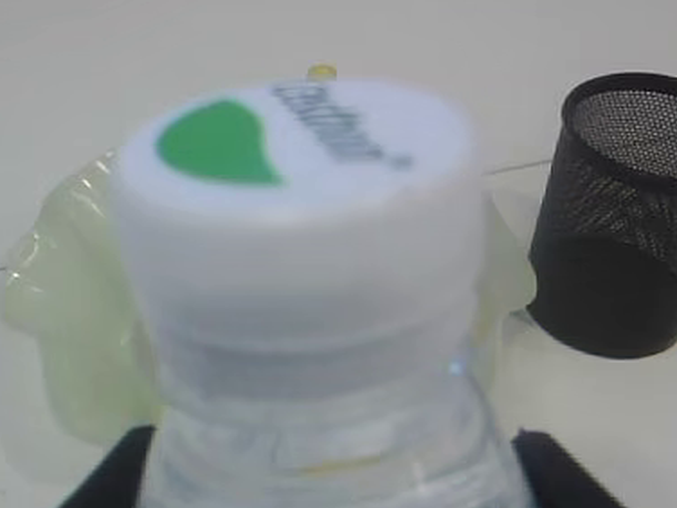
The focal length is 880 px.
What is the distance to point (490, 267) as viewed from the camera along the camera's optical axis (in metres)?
0.38

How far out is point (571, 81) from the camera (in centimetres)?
59.7

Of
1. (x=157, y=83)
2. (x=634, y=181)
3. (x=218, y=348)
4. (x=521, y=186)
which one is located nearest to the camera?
(x=218, y=348)

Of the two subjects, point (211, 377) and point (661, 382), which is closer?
point (211, 377)

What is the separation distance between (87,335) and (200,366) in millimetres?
265

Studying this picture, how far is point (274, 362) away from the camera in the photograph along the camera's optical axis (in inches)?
4.45

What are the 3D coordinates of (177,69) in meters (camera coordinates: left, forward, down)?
(0.106, 0.583, -0.121)

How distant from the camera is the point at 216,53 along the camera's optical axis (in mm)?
600

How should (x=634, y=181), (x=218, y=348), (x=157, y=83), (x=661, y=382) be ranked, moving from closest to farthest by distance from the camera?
(x=218, y=348)
(x=634, y=181)
(x=661, y=382)
(x=157, y=83)

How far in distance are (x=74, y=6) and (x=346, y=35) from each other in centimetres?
19.7

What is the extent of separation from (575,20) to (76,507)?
24.87 inches

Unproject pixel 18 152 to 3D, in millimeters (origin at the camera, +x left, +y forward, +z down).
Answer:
(184, 510, -59)

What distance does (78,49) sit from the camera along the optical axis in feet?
1.95

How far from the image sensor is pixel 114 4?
0.64 meters

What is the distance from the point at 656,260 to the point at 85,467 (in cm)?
25.2

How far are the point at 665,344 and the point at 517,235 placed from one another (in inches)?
3.94

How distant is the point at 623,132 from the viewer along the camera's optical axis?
42.1 centimetres

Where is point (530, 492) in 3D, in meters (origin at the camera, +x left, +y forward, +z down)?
(-0.022, 0.103, 0.028)

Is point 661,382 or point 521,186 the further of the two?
point 521,186

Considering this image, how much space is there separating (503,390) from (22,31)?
0.42 meters

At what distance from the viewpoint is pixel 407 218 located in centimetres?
11.3

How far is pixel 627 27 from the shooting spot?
655mm

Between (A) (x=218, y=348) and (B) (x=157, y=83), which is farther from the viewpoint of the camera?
(B) (x=157, y=83)
